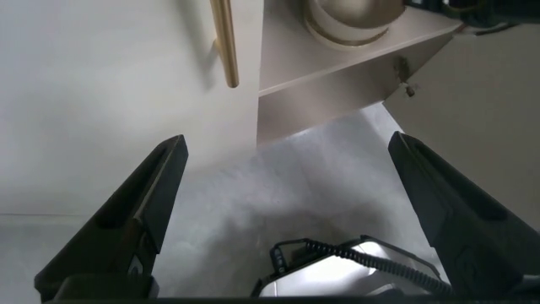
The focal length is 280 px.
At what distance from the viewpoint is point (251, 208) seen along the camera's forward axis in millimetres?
760

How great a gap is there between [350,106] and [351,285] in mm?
433

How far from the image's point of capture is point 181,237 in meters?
0.724

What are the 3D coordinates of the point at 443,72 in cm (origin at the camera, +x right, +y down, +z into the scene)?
(34.8, -16.8, 54.6)

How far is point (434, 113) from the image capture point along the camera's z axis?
61.3 centimetres

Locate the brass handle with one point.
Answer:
(224,42)

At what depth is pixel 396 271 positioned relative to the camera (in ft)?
1.741

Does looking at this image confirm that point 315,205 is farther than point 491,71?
Yes

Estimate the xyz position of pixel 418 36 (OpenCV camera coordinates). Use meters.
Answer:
(0.246, -0.197, 0.451)

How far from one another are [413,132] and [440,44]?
0.790 ft

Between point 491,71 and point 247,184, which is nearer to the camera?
point 491,71

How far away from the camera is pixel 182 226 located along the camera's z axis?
72.9cm

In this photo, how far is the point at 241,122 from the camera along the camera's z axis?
19.24 inches

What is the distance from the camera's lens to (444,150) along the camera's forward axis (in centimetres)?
64.3

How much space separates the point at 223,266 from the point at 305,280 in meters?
0.286

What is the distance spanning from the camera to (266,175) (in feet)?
2.572

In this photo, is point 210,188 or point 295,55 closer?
point 295,55

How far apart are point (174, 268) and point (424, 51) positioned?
0.777 meters
